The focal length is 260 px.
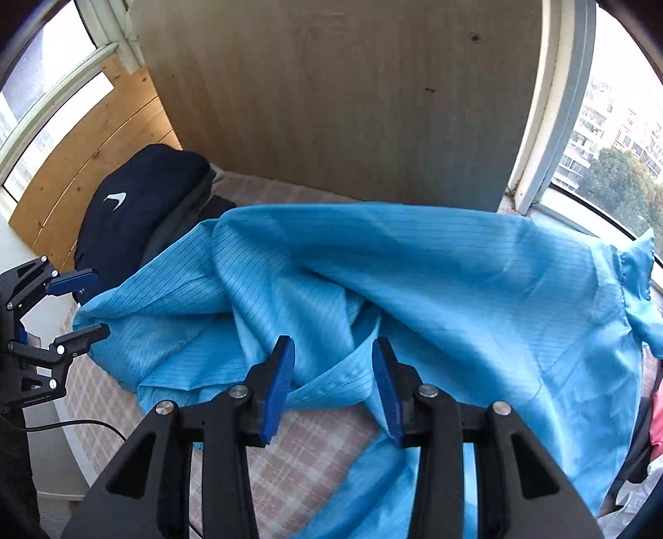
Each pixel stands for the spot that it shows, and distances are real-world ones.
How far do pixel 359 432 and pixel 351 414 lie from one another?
21 millimetres

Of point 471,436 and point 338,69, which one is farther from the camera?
point 338,69

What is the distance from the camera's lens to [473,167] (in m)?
0.172

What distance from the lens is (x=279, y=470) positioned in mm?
216

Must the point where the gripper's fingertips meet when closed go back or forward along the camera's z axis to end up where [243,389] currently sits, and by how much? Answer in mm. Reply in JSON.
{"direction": "back", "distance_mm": 53}

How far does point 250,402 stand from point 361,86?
21.9 cm

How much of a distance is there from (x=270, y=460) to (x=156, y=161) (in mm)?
383

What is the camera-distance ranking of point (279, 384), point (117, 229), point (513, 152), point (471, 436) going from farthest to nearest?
1. point (117, 229)
2. point (513, 152)
3. point (279, 384)
4. point (471, 436)

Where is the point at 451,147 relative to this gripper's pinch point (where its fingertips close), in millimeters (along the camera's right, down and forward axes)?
(94, -139, 41)

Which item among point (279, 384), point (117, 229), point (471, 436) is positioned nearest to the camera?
point (471, 436)

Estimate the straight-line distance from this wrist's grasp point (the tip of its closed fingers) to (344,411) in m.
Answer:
0.152

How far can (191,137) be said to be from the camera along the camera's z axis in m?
0.318

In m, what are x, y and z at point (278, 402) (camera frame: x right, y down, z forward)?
(-0.020, 0.046, 0.084)

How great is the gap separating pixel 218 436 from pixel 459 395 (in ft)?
0.620

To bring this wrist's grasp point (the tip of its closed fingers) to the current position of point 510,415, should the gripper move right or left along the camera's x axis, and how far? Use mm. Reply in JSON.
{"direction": "right", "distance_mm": 56}

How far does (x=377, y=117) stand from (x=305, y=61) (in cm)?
8.2

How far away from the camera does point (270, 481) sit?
0.210m

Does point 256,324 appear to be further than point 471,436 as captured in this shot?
Yes

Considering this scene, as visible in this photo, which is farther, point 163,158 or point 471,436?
point 163,158

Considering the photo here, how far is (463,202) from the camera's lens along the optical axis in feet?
0.674

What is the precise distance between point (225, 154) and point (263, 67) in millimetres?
167

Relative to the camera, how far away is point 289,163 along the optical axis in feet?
0.910

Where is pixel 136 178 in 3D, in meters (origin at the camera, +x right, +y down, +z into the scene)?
(-0.244, -0.121, 0.228)

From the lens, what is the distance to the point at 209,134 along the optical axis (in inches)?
11.62

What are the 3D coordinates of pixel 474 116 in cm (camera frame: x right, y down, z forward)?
(10.3, -11.6, 13.7)

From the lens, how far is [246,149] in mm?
289

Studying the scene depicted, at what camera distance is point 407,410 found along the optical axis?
0.071m
